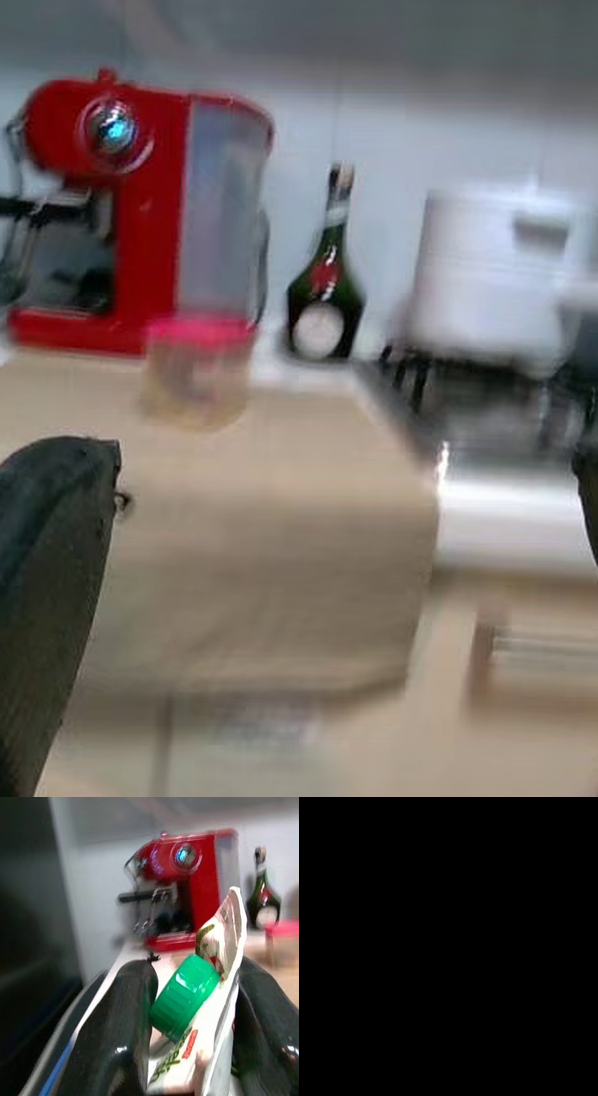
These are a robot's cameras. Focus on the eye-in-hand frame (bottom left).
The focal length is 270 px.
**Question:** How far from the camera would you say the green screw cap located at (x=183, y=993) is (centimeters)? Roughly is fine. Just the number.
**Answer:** 8

